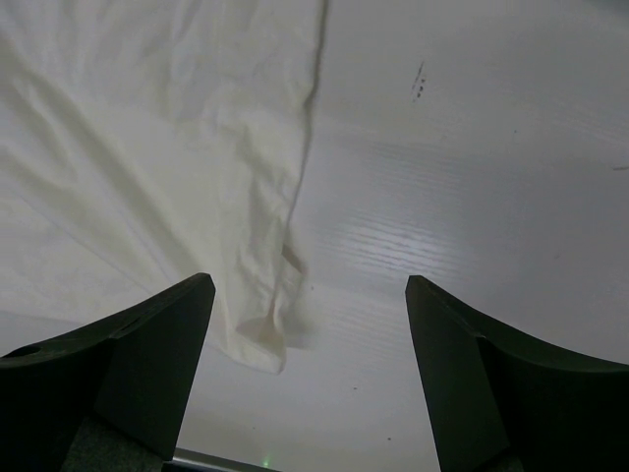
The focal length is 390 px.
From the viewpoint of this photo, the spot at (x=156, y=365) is 101 mm away.
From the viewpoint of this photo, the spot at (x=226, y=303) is 263 mm away.
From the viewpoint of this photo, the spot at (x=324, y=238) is 237 mm away.
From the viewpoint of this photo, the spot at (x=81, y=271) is 261 mm away.
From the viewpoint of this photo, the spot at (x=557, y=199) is 215 mm away.
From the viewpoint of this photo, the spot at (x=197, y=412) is 317 mm away.
